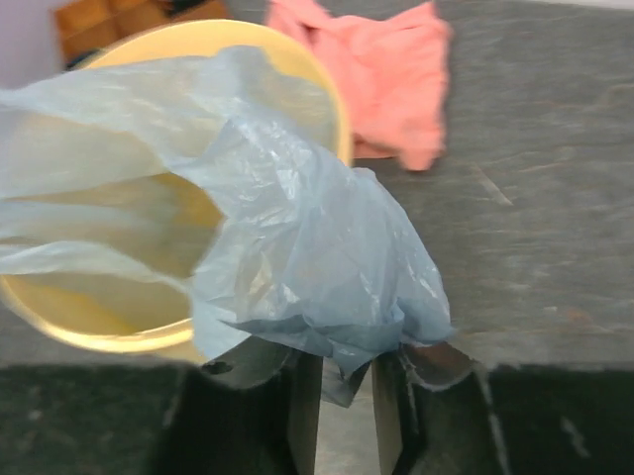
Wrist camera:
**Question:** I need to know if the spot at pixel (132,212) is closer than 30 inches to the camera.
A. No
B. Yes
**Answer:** B

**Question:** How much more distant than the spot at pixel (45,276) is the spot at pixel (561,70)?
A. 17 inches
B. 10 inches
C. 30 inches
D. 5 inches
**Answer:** B

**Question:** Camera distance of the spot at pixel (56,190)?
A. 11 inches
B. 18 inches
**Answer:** A

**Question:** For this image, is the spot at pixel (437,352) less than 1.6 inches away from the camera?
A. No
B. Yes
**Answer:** A

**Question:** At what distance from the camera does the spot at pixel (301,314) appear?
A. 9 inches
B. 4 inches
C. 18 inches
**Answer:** B

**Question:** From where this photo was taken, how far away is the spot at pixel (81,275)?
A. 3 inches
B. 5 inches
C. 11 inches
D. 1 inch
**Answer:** C

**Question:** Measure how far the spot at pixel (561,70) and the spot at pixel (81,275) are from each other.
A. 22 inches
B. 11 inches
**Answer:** A

